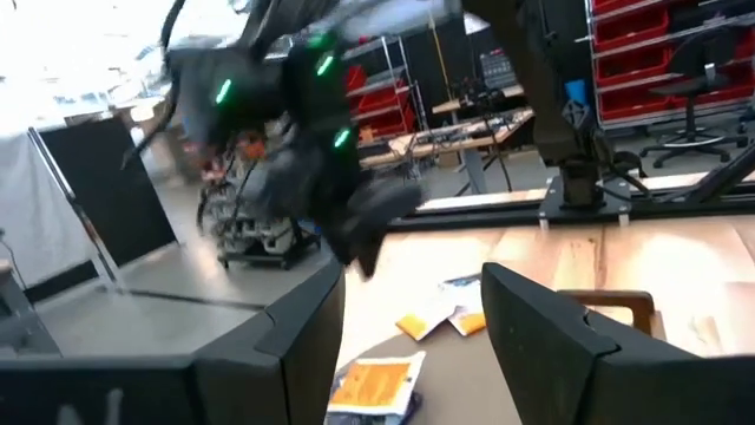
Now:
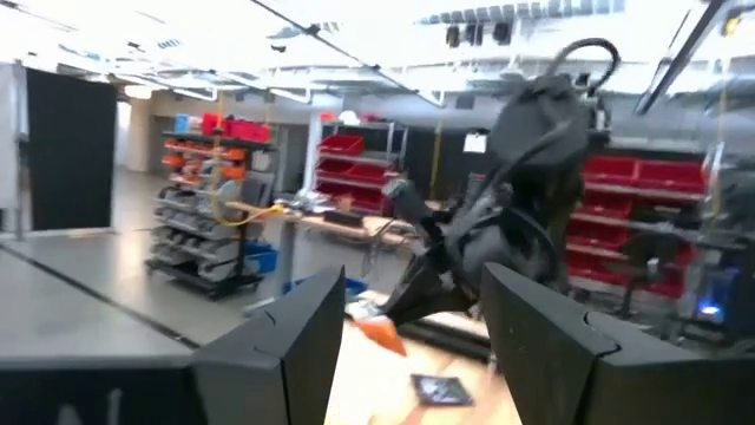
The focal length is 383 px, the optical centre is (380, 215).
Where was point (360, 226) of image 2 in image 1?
[388, 150]
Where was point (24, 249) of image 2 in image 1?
[120, 285]
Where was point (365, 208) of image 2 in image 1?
[389, 134]
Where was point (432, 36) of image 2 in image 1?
out of view
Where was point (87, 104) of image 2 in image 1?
[104, 142]
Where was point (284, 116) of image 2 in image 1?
hidden
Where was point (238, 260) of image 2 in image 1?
[293, 227]
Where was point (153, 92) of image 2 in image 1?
[154, 108]
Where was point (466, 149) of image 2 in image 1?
[468, 32]
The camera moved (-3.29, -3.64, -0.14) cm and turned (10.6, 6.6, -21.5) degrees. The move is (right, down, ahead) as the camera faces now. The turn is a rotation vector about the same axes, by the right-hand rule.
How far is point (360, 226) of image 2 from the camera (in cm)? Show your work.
Match in image 1: (388, 150)
Lens distortion: small
Corrected for the turn = (388, 150) rotated by (-10.6, -6.6, 21.5) degrees = (355, 219)
Parallax in y = 219 - 226 = -7 px, too small to triangulate
Estimated depth ~ 230.7 cm
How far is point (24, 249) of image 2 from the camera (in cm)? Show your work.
Match in image 1: (120, 285)
Lens distortion: small
Corrected for the turn = (120, 285) rotated by (-10.6, -6.6, 21.5) degrees = (18, 246)
Parallax in x = 18 - 24 = -6 px, too small to triangulate
Estimated depth ~ 350.9 cm
